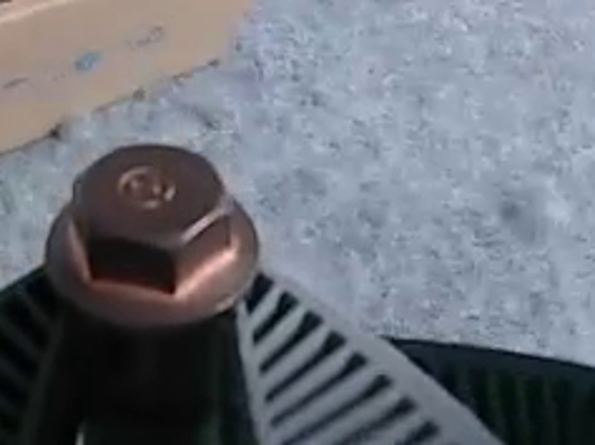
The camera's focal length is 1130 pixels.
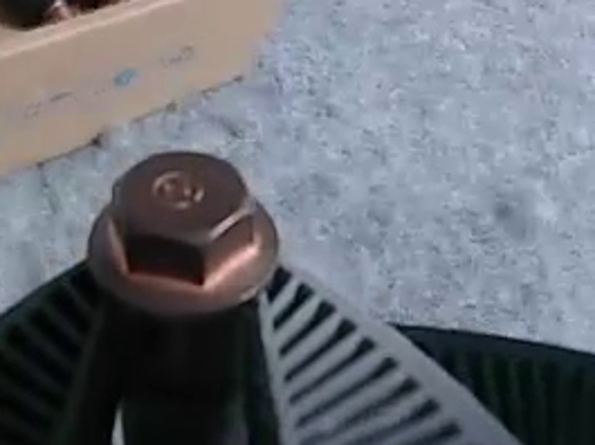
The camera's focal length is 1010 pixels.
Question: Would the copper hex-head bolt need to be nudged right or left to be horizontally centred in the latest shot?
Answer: right

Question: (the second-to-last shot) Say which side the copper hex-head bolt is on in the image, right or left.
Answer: left

